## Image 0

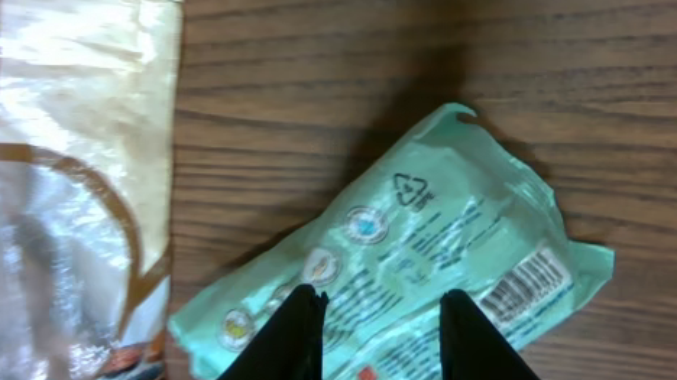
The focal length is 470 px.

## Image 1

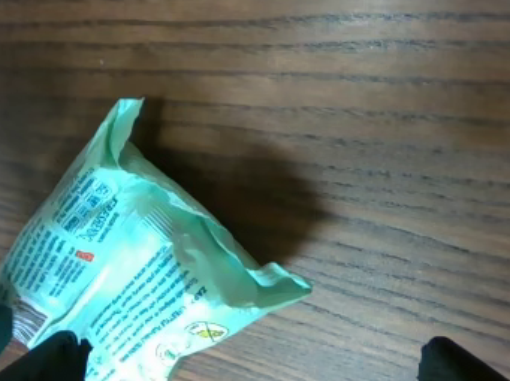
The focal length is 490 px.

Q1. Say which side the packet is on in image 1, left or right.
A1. left

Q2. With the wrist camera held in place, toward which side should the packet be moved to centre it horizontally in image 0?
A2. left

